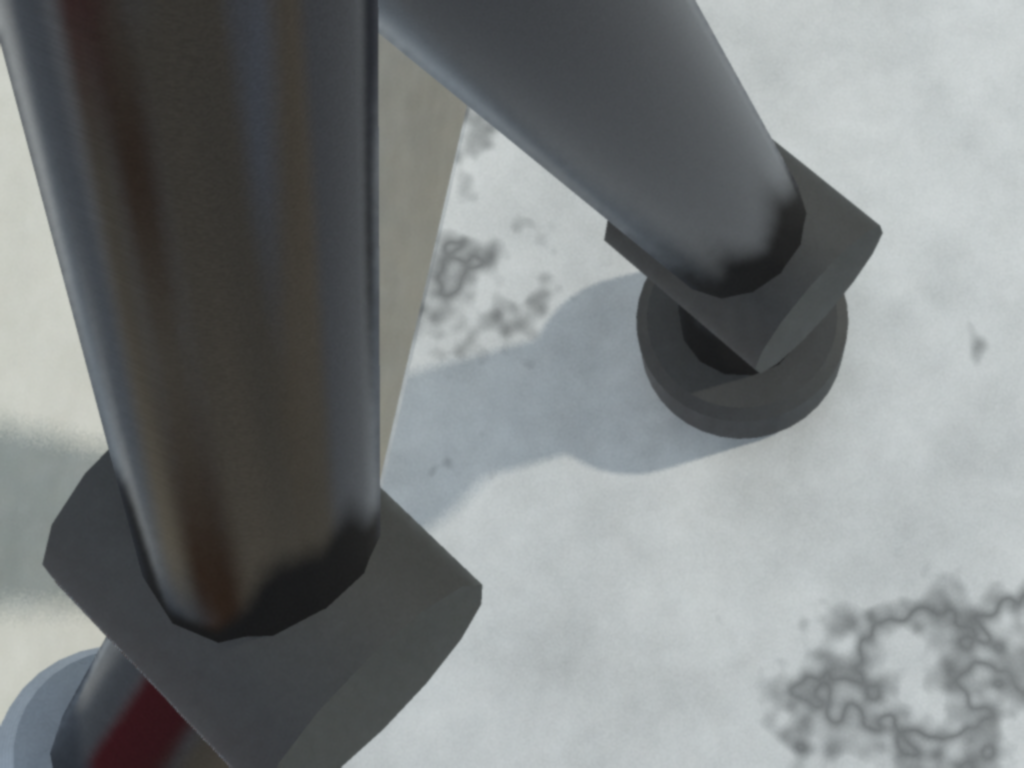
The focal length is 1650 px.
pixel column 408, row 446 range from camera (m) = 0.61
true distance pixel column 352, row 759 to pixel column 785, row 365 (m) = 0.21
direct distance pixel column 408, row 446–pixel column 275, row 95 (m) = 0.44
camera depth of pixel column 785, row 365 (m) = 0.57
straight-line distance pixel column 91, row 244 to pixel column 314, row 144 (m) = 0.03
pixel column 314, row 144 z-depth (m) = 0.19
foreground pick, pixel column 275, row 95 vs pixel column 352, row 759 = pixel column 275, row 95
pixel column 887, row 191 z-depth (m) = 0.61
